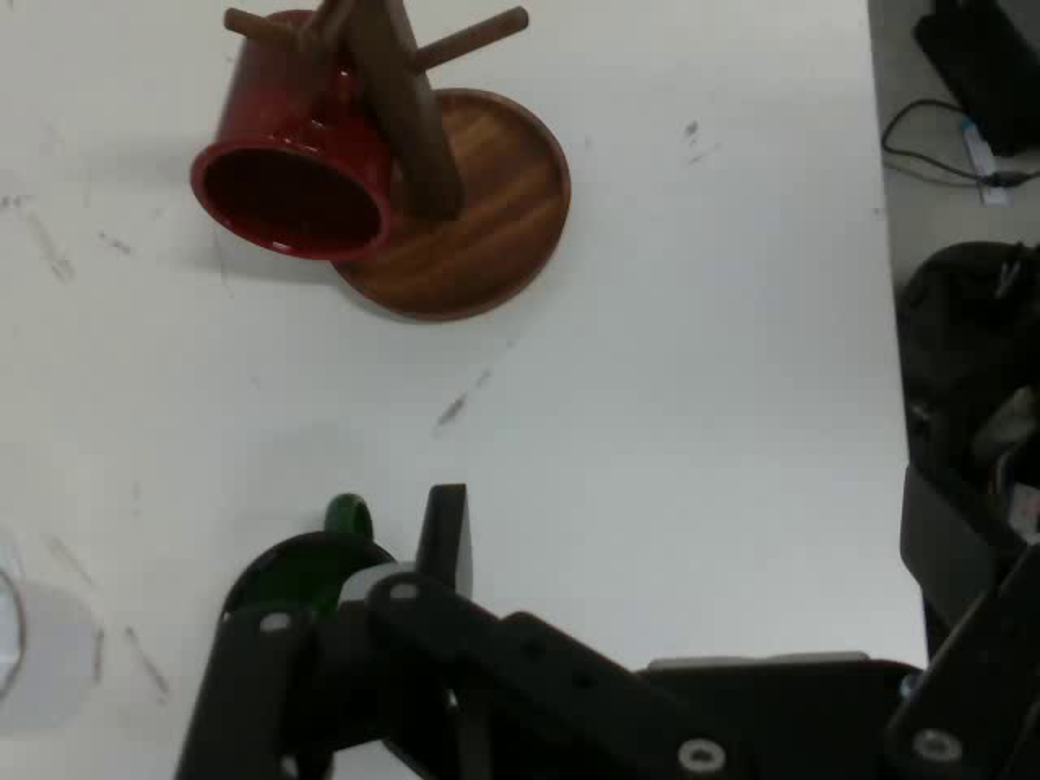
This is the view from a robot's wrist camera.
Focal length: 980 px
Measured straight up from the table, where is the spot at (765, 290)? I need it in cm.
0.0 centimetres

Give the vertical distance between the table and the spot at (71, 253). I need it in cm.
0.0 centimetres

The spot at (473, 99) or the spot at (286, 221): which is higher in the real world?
the spot at (286, 221)

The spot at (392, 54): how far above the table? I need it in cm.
16.0 centimetres

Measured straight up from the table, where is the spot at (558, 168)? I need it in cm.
2.1 centimetres

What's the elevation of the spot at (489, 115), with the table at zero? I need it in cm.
2.0 centimetres

